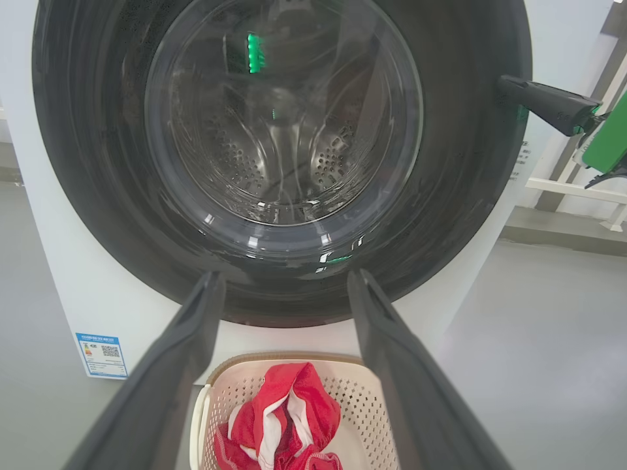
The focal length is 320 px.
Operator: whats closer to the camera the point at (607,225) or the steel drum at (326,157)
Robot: The steel drum at (326,157)
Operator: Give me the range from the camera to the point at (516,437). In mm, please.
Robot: 604 millimeters
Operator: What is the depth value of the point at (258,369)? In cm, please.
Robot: 48.5 centimeters
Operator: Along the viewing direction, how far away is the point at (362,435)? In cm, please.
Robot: 52.7 centimeters
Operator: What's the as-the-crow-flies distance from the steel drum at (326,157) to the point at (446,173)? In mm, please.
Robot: 132 millimeters
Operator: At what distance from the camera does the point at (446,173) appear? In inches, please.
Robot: 13.5 inches
